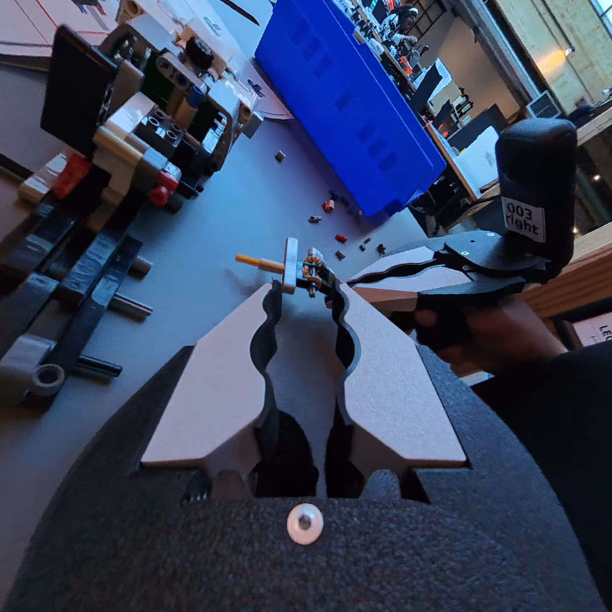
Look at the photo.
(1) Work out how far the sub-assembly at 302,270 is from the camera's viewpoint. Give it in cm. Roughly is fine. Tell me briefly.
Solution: I'd estimate 19 cm.
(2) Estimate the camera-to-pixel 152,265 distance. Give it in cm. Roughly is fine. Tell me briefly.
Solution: Somewhere near 15 cm.
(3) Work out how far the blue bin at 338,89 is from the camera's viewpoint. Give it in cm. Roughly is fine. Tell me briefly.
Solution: Estimated at 37 cm.
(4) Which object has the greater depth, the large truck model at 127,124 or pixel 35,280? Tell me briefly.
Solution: The large truck model at 127,124, it's more distant.
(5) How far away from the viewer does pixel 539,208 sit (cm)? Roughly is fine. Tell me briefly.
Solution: 20 cm.
